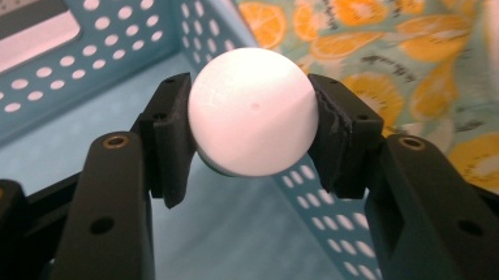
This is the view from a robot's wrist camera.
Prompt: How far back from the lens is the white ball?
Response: 7.9 centimetres.

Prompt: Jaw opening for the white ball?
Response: 3.9 centimetres.

